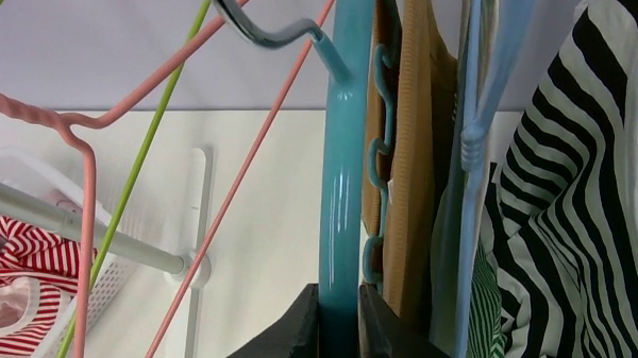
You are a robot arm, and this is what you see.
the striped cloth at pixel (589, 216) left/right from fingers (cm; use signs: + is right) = 17
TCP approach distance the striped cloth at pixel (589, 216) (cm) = 11
